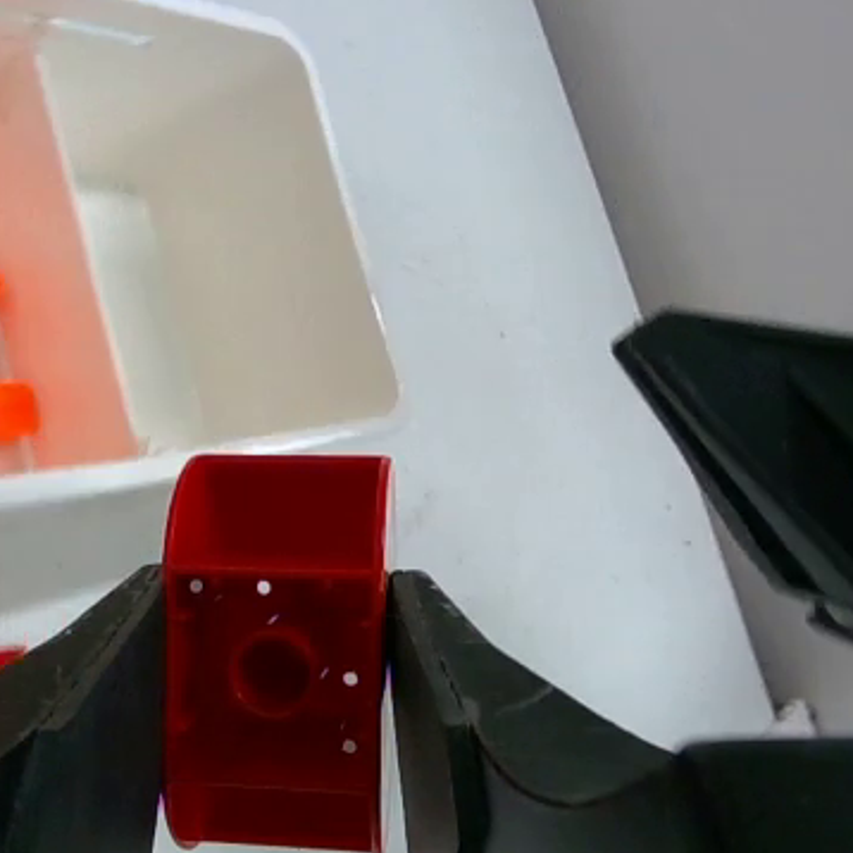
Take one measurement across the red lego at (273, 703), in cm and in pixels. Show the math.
True size ~ 5.6 cm
Edge pixels: (271, 842), (278, 458)
Size in the image = sqrt((278 - 271)**2 + (842 - 458)**2) = 384 px
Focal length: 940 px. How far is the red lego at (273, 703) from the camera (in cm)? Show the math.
Distance from the camera = focal length * true size / size in the image = 940 * 5.6 / 384 = 13.7 cm
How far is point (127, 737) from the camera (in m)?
0.102
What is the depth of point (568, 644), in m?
0.496
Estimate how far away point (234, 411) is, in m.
0.351
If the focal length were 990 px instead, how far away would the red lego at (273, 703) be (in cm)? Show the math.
Distance from the camera = focal length * true size / size in the image = 990 * 5.6 / 384 = 14.4 cm
